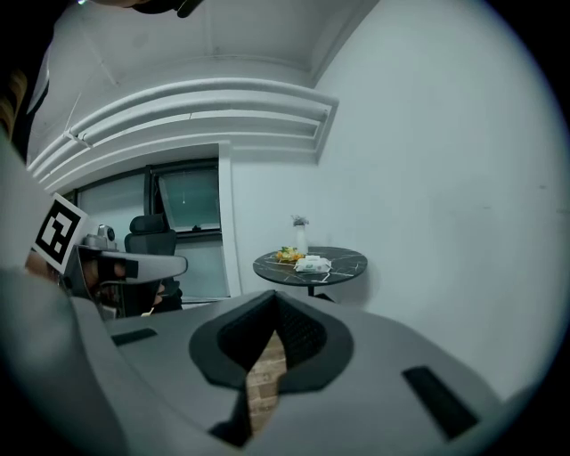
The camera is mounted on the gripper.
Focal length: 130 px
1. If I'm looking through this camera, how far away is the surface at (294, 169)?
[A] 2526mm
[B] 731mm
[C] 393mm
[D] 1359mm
D
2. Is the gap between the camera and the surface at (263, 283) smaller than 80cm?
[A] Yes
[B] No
B
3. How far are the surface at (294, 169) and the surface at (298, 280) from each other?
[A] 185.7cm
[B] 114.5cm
B
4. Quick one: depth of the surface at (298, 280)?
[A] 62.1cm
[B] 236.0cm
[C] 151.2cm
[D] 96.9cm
A
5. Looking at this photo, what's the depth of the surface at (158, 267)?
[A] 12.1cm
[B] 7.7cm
A
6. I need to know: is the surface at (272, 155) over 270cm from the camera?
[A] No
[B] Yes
A
